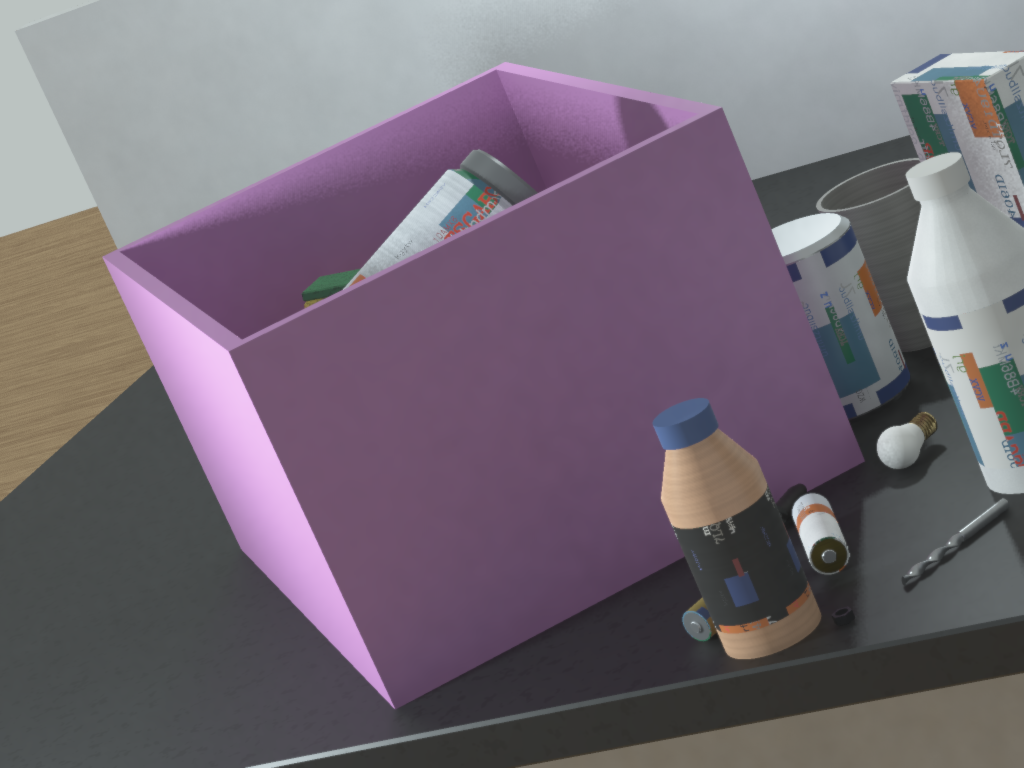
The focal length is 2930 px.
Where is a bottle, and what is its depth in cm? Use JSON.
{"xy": [732, 535], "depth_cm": 143.6}
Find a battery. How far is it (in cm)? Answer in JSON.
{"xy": [820, 534], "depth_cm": 151.6}
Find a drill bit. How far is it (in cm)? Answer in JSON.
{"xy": [958, 538], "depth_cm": 148.4}
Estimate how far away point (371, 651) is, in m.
1.579
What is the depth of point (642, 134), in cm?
171.1
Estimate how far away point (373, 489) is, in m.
1.564
